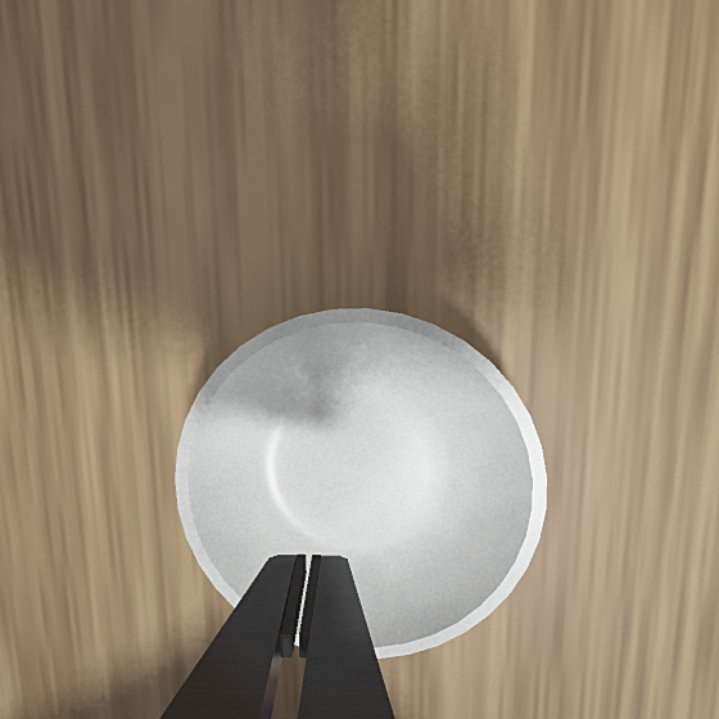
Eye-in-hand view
Query: What is the true 3D distance from the bowl near (366, 470) to the spot at pixel (84, 263) in inches?
Result: The distance is about 3.4 in.
Query: Tell me how far into the scene the spot at pixel (263, 362) sits, measured from the camera. Give it in inches.
Result: The camera is 5.1 in from the spot at pixel (263, 362).
Query: the camera and the bowl near (366, 470) less than 3.3 in apart?
Result: no
Query: Distance of the spot at pixel (385, 650) from the lens in inches?
Result: I'd estimate 5.3 in.
